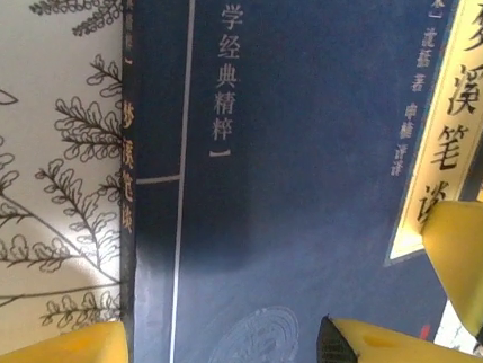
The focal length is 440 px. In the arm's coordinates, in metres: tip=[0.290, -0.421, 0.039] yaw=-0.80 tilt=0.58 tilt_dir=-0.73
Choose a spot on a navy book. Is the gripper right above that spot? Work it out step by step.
Navy book: pixel (304, 133)
Where the gripper would land: (198, 310)
Error right in the image ≈ 0.028 m
Error up in the image ≈ 0.038 m
Image right, in the arm's axes = (cos(yaw), sin(yaw)) = (cos(-0.80), sin(-0.80)) = (0.697, -0.717)
Image up, in the arm's axes = (-sin(yaw), cos(yaw)) = (0.717, 0.697)
Move = error right × image right + error up × image up = 0.028 × (0.697, -0.717) + 0.038 × (0.717, 0.697) = (0.047, 0.006) m
New position = tip + move = (0.290, -0.421) + (0.047, 0.006) = (0.337, -0.415) m
Distance to move = √(0.047² + 0.006²) = 0.047 m
Lined up (within 0.02 m)? 0.047 ≥ 0.02, so no
